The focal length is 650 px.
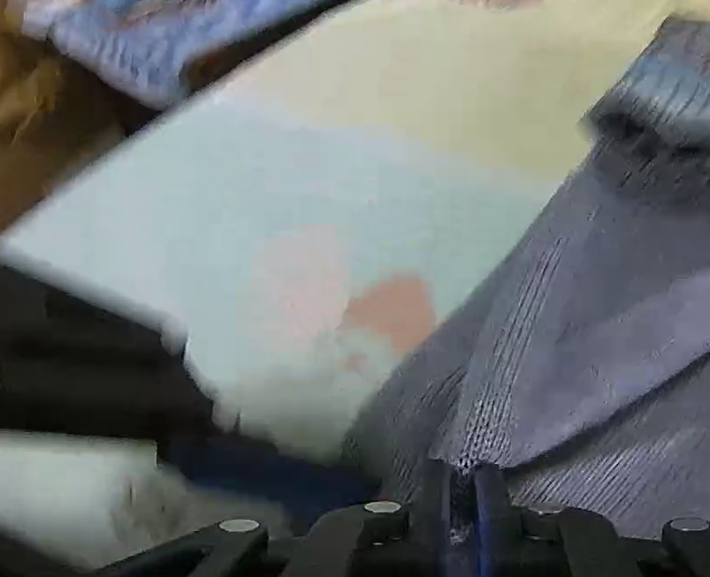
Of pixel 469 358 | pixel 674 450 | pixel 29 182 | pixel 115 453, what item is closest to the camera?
pixel 674 450

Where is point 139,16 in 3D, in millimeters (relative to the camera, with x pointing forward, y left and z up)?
(647, 243, 293)

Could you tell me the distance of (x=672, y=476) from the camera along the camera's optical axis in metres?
0.156

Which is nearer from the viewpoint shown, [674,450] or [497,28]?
[674,450]

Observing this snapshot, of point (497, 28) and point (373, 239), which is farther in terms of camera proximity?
point (497, 28)

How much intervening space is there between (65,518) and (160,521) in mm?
43

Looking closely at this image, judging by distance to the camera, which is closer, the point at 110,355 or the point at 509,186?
the point at 110,355

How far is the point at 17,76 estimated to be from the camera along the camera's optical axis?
114.6 cm

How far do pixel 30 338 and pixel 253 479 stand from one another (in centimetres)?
6.8

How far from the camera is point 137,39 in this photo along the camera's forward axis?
0.605 m

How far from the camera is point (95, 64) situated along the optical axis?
636mm

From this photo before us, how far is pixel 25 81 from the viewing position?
1.161m

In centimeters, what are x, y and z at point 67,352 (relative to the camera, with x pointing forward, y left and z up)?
(15.8, 7.5, -1.5)

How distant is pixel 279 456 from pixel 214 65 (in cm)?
46.1

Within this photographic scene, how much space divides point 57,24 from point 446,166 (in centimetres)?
69.5

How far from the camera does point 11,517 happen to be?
21.8 cm

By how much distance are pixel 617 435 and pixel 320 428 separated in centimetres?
9.7

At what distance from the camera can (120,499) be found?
0.213 meters

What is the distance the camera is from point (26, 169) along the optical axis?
4.165 feet

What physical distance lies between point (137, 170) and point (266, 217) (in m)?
0.118

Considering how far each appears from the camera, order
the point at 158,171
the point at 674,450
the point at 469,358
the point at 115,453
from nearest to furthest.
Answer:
the point at 674,450 < the point at 469,358 < the point at 115,453 < the point at 158,171

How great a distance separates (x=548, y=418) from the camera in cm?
17.3

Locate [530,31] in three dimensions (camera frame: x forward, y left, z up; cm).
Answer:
(38.1, -10.6, 16.3)
